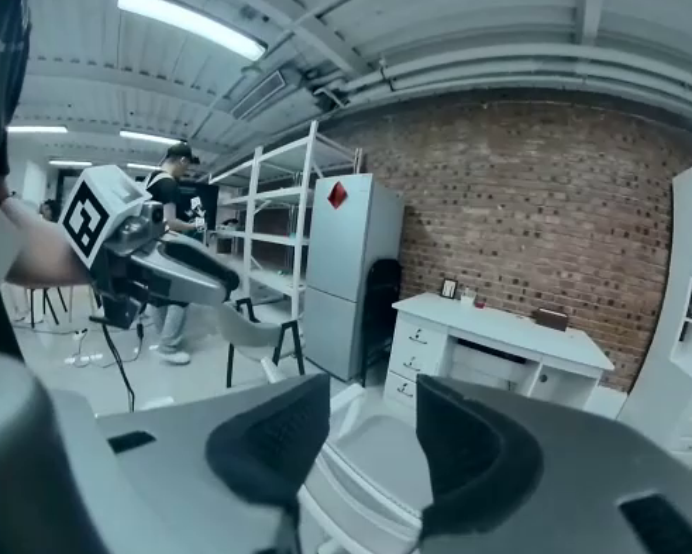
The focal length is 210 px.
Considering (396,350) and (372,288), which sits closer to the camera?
(396,350)

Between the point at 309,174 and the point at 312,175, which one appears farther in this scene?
the point at 312,175

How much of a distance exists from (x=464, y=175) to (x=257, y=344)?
176.5cm

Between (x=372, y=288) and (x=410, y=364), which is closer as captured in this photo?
(x=410, y=364)

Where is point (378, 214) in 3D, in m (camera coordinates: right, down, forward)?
(0.212, -0.416, 1.371)

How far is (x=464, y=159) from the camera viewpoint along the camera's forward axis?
1346 mm

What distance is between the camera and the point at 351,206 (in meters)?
1.324

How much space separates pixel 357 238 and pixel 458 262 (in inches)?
31.53

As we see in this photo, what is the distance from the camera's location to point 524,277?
1.148 metres

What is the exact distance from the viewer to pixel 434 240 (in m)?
1.569

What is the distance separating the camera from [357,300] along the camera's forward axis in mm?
1383

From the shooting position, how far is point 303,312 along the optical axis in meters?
1.710

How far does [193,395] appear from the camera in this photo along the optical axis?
1150mm

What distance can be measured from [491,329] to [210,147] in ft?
18.542

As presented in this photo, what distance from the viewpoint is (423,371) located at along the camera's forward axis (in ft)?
3.750

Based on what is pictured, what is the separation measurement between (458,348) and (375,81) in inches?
87.74

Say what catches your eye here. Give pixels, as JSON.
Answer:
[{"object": "chair", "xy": [371, 475]}]

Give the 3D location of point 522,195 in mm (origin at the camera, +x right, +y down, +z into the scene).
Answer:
(1194, -569, 1109)
